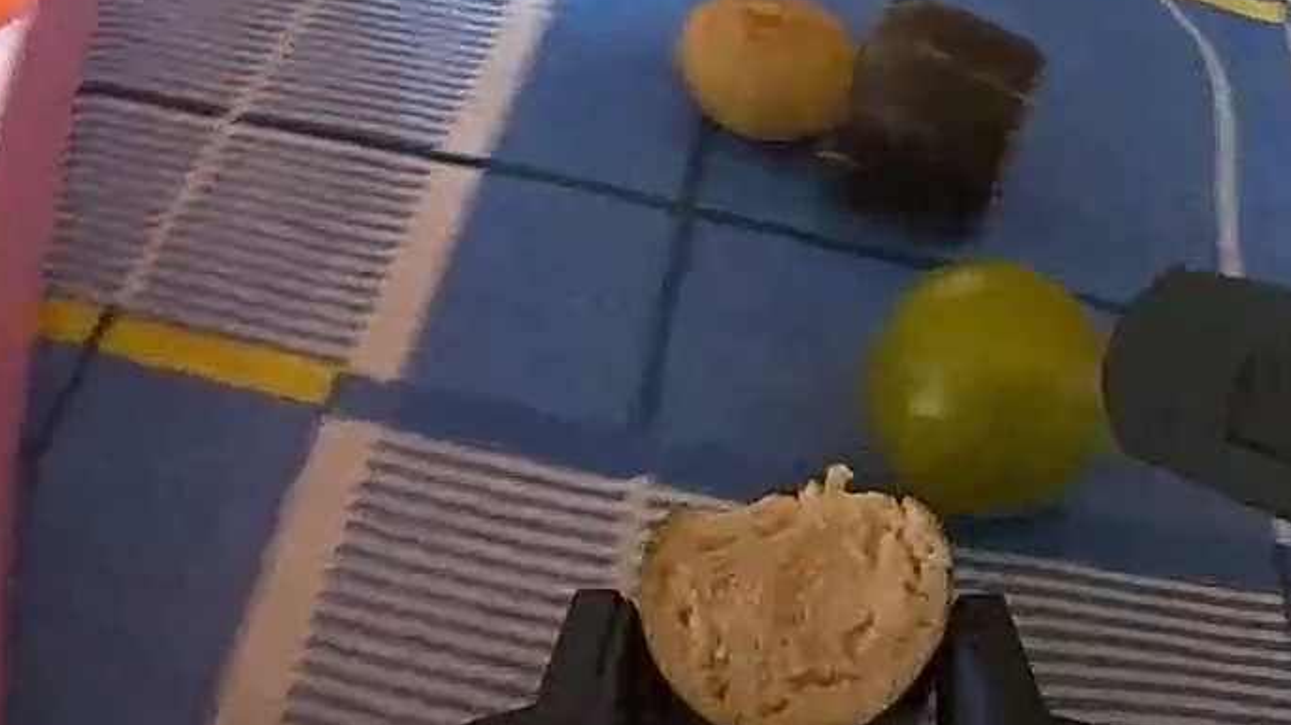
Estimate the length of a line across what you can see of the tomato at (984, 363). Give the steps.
Real span: about 3.1 cm
Endpoints: (984, 261), (984, 510)
Apparent span = 510 - 261 = 249 px
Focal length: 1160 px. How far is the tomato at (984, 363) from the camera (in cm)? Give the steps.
Distance = focal length * real span / apparent span = 1160 * 3.1 / 249 = 14.4 cm
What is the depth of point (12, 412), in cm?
12.1
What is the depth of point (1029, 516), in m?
0.154
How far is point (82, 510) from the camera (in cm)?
12.4
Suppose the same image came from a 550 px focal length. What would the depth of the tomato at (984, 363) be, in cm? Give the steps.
Distance = focal length * real span / apparent span = 550 * 3.1 / 249 = 6.8 cm
